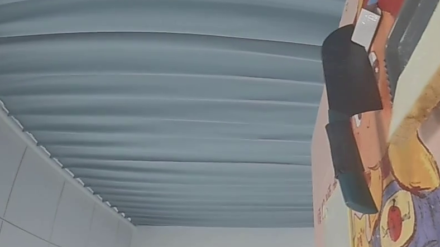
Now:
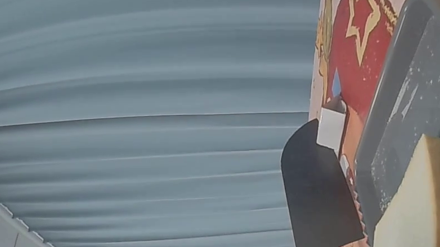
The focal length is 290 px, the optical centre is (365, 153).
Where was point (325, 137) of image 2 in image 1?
[359, 36]
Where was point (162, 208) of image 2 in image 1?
[173, 129]
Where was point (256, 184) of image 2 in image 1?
[266, 114]
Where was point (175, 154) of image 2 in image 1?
[194, 74]
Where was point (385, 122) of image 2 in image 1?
[413, 9]
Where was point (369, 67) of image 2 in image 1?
out of view
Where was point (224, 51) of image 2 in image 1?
out of view
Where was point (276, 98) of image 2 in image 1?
[299, 30]
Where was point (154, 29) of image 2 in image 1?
out of view
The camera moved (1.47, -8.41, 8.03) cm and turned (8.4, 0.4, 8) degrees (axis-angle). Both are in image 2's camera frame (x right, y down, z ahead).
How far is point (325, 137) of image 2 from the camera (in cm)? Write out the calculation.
Match in image 1: (359, 36)
Lens distortion: too large to triangulate
Estimated depth ≈ 31.5 cm
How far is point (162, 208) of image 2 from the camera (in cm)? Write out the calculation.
Match in image 1: (173, 129)
Lens distortion: too large to triangulate
Estimated depth ≈ 154.7 cm
